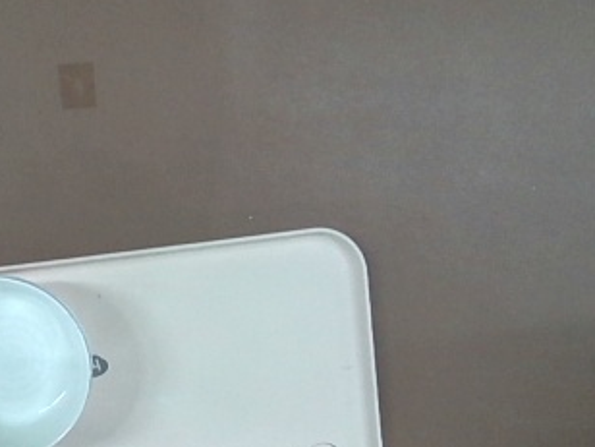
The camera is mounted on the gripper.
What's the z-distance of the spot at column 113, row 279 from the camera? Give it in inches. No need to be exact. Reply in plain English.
The spot at column 113, row 279 sits 20 inches from the camera.
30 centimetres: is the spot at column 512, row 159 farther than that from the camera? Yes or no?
Yes.
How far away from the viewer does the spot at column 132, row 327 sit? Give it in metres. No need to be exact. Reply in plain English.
Measured from the camera, the spot at column 132, row 327 is 0.51 metres away.
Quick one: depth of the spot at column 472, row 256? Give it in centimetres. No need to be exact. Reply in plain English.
The range from the camera to the spot at column 472, row 256 is 55 centimetres.
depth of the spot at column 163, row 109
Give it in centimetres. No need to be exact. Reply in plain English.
From where the picture was taken, the spot at column 163, row 109 is about 51 centimetres away.
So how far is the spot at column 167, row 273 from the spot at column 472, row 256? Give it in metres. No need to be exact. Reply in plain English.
A string stretched from the spot at column 167, row 273 to the spot at column 472, row 256 would measure 0.22 metres.
